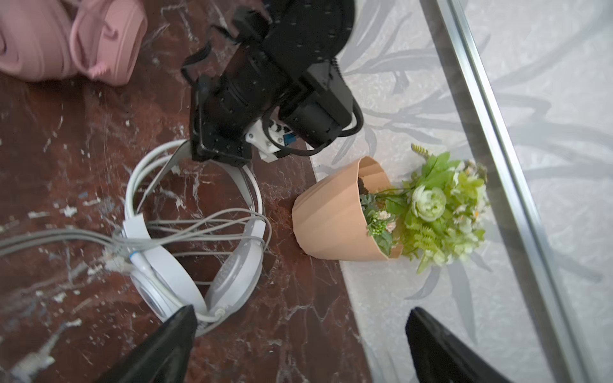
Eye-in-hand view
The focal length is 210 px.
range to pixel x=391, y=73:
508 mm
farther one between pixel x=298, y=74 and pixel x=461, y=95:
pixel x=461, y=95
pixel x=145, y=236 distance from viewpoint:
231 mm
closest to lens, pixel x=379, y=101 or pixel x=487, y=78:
pixel x=487, y=78
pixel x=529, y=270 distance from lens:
398 mm
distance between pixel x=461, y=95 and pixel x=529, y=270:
335 mm
